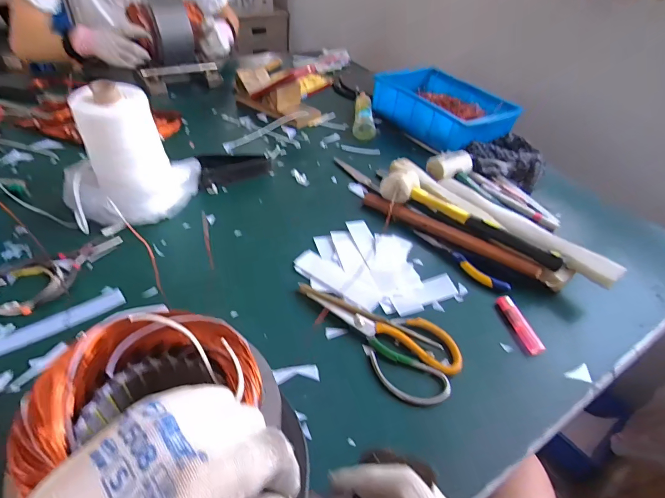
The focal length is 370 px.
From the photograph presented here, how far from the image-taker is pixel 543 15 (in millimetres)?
1207

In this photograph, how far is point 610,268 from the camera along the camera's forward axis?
484mm

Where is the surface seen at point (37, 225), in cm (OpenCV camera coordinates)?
(-41.1, -3.2, 50.9)

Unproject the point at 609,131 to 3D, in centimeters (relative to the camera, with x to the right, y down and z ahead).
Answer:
(80.0, -33.9, 105.7)

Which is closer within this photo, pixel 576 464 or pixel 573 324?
pixel 573 324

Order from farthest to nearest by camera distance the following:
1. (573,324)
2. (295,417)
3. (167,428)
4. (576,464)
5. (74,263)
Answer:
1. (576,464)
2. (573,324)
3. (74,263)
4. (295,417)
5. (167,428)

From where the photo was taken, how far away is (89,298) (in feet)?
1.421

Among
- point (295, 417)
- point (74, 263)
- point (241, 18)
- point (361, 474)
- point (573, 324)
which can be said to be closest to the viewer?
point (361, 474)

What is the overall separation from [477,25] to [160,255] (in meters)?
1.510

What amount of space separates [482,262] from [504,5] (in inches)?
48.98

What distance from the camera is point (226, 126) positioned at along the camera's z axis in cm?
79.0

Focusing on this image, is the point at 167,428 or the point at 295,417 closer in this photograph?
the point at 167,428

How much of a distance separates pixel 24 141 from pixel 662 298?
1089mm

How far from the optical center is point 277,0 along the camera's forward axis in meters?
2.408

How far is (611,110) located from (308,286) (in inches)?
42.35

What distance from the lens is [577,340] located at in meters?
0.478

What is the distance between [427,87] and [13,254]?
93.0 cm

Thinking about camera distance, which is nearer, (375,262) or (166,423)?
(166,423)

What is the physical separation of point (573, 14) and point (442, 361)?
1246 millimetres

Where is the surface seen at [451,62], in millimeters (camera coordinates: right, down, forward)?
(518, -812, 1589)

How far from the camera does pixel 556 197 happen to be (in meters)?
0.893

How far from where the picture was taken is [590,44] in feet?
3.550

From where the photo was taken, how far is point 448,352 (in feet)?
1.383
